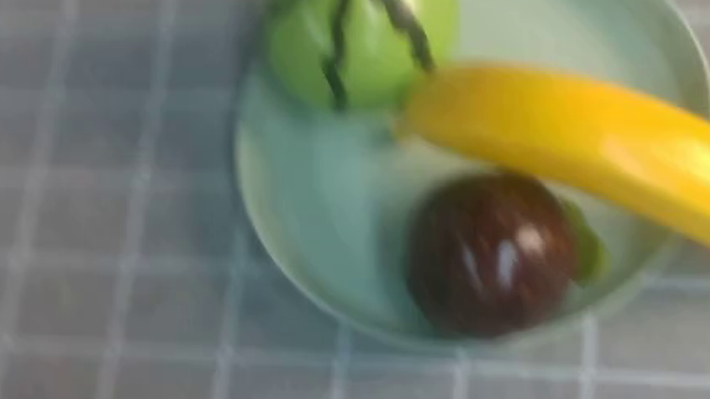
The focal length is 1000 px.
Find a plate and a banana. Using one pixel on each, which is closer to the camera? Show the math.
Plate: at (313, 208), depth ≈ 41.6 cm
Banana: at (633, 164), depth ≈ 33.2 cm
Compare the depths: 33.2 < 41.6
Closer: banana
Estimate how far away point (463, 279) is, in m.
0.34
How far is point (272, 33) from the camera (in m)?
0.37
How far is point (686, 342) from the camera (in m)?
0.39
